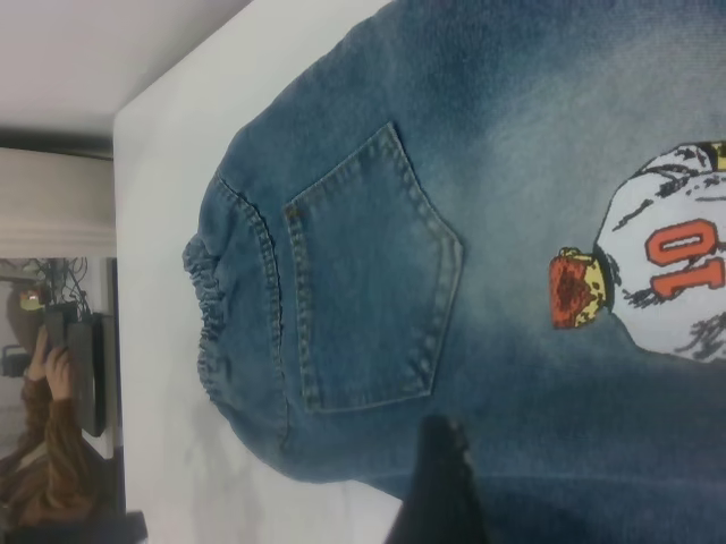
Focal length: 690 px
How far into the scene is the surface at (144,156), counting from the camera? Use m. Answer in a sentence.
Answer: The camera sees the surface at (144,156) at a depth of 0.744 m.
How far into the scene is the surface at (72,309), counting from the camera? Use m. Answer in a sentence.
Answer: From the viewpoint of this photo, the surface at (72,309) is 1.915 m away.
What's the depth to the surface at (166,167)? Use m. Answer in a sentence.
Answer: The estimated depth of the surface at (166,167) from the camera is 0.680 m.
How far away does the surface at (146,222) sit from the point where this was shot? Use m. Answer in a sentence.
Answer: The surface at (146,222) has a depth from the camera of 0.752 m.
For this image, determine the depth of the surface at (78,305). Use m. Answer in a sentence.
Answer: The camera is separated from the surface at (78,305) by 1.850 m.
